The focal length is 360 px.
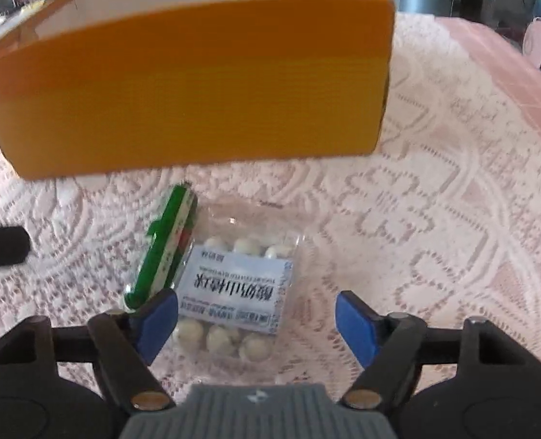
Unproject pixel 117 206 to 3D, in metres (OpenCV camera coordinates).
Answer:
(-0.106, -0.008, 0.236)

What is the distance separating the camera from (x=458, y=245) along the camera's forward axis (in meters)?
0.202

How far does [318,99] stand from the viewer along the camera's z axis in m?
0.218

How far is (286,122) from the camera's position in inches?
9.10

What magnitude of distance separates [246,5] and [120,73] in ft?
0.285

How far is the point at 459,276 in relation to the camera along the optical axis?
189mm

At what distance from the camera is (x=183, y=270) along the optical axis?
0.174 meters

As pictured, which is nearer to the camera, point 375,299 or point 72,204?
point 375,299

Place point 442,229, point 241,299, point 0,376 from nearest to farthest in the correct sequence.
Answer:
1. point 0,376
2. point 241,299
3. point 442,229

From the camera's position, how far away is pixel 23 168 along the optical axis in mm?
248

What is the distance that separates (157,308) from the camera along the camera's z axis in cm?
10.6

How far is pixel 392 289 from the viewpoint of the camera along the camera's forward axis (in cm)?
18.8

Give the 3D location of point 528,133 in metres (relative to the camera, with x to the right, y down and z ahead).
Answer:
(0.247, -0.080, 0.274)

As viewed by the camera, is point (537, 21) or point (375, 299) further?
point (537, 21)

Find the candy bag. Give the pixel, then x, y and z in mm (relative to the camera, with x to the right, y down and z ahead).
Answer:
(237,296), at (-15, 35, 163)

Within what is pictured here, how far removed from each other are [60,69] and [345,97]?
184 millimetres

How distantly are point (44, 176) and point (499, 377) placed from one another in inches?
12.39

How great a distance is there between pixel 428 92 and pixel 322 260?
22.4cm
